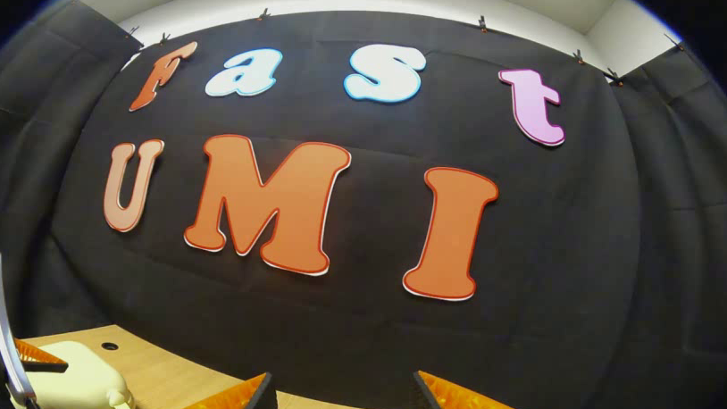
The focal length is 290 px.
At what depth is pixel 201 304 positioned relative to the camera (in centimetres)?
56.7

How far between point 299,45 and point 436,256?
766 mm

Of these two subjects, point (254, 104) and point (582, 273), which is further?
point (254, 104)

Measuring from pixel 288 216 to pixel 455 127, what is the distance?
0.424 meters

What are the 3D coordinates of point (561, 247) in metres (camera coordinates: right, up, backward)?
(0.438, -0.086, -0.522)

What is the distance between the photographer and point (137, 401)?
29.7 centimetres

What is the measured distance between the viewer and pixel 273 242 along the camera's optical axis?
562 mm

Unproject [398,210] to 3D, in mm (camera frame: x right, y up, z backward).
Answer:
(69, -12, -562)

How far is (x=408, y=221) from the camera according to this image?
55.6 cm

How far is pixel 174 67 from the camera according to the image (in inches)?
31.05

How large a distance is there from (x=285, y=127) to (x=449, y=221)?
0.438m

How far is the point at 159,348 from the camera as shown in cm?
57.7

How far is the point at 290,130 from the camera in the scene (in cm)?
64.0

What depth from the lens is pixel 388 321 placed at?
51.9 centimetres

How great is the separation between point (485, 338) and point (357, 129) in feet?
1.874

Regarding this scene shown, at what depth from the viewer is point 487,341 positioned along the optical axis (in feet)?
1.613

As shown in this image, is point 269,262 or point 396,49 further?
point 396,49

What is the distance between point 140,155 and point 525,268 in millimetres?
1066

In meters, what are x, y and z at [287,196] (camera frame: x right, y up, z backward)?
(-0.155, 0.020, -0.577)

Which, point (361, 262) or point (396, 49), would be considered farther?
point (396, 49)

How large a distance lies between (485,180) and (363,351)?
1.560ft
